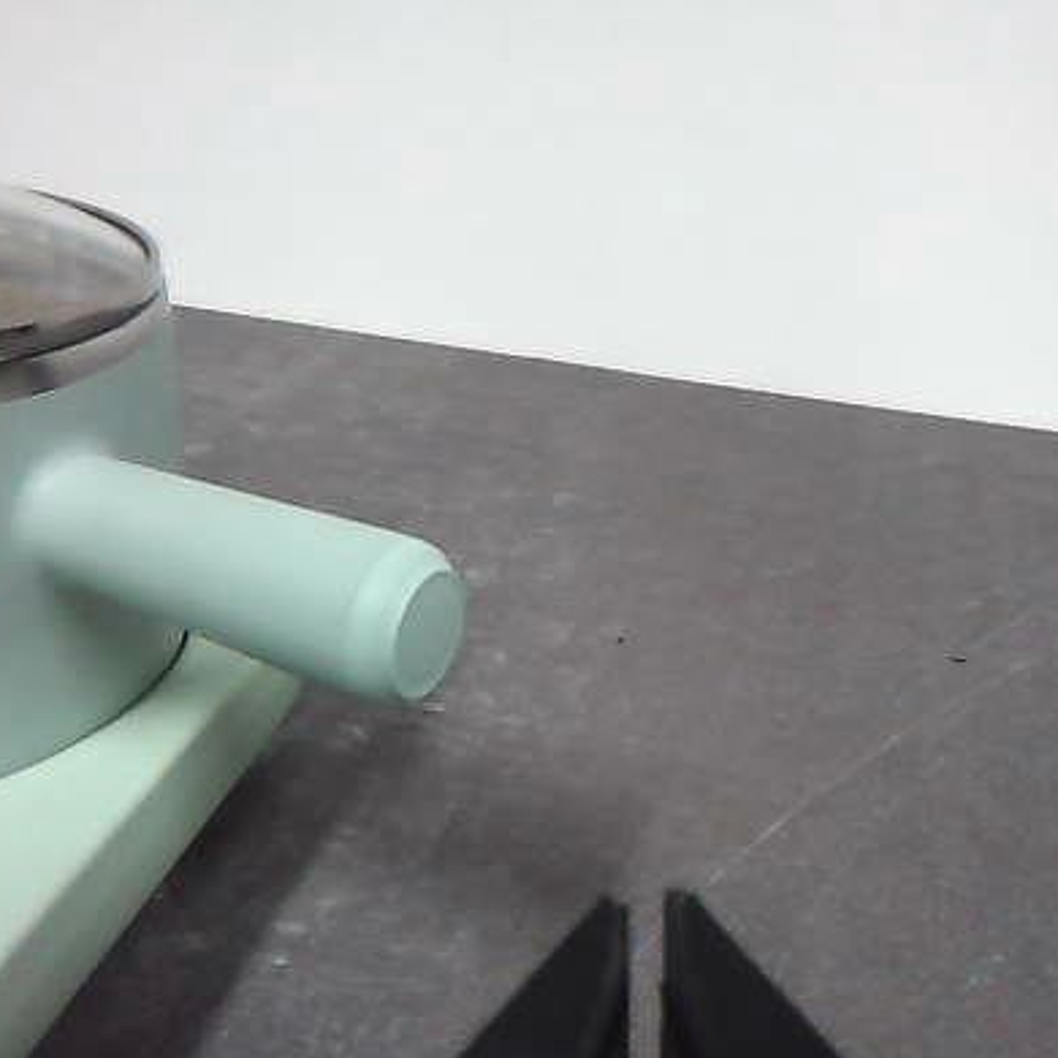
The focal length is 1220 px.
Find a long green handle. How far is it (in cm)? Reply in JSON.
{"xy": [242, 573], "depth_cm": 22.3}
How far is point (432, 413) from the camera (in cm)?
63.3
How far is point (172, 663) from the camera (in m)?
0.30
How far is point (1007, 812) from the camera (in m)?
0.38
